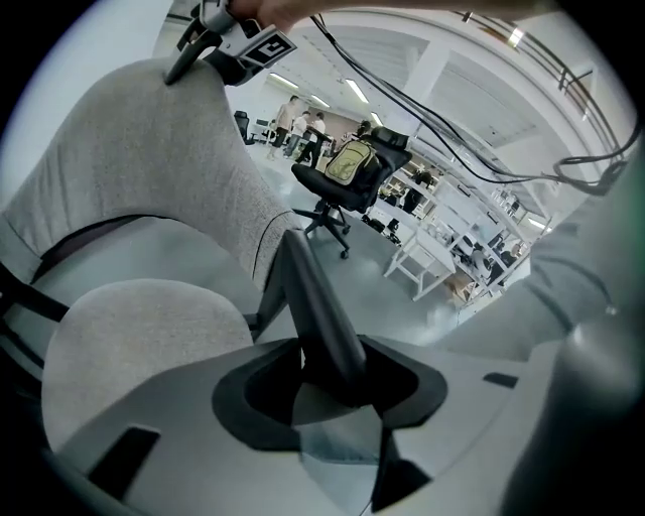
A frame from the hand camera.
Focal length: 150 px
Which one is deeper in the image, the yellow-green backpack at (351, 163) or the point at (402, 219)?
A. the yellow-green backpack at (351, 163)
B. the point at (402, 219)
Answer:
B. the point at (402, 219)
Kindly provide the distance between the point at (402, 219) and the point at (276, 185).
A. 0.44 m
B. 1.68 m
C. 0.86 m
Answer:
B. 1.68 m
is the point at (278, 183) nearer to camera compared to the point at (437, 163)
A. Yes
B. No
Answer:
B. No
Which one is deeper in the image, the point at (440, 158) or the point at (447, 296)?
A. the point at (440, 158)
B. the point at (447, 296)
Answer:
B. the point at (447, 296)
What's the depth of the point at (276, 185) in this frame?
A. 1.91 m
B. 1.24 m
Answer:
A. 1.91 m
